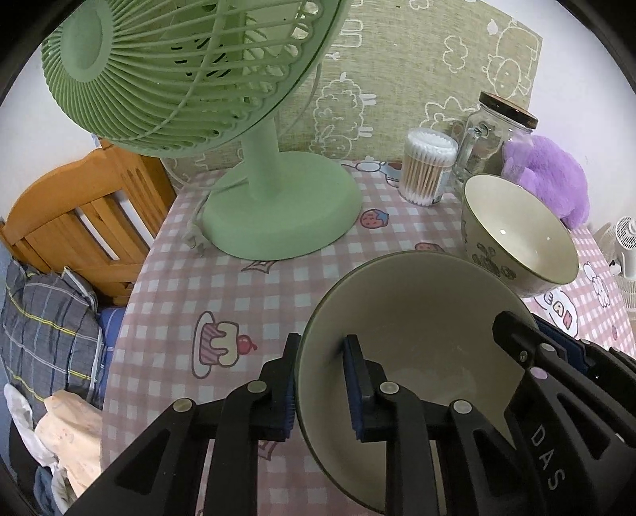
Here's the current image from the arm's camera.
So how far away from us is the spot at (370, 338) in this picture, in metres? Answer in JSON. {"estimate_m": 0.122}
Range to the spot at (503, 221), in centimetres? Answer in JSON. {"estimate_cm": 18.1}
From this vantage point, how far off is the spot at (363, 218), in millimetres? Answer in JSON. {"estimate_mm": 236}
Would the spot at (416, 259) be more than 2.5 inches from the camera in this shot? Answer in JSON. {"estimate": true}
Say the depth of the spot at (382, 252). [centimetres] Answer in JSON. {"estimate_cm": 21.0}
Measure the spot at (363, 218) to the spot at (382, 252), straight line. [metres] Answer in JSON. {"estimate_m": 0.046}
